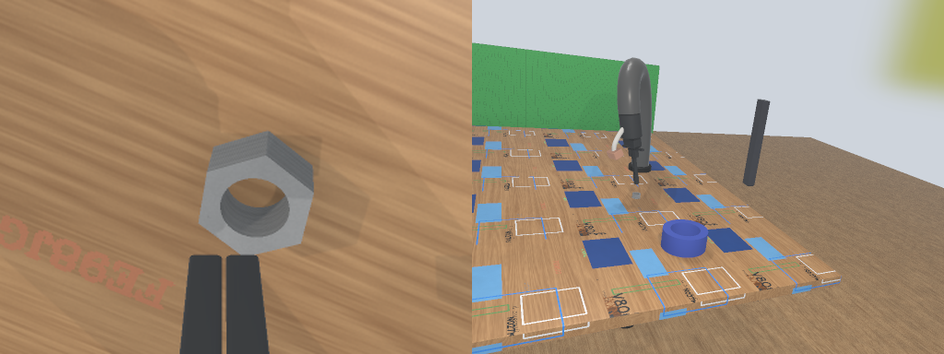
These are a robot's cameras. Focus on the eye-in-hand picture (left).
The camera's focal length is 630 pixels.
fingertip distance (the nut) (inches): 1.8
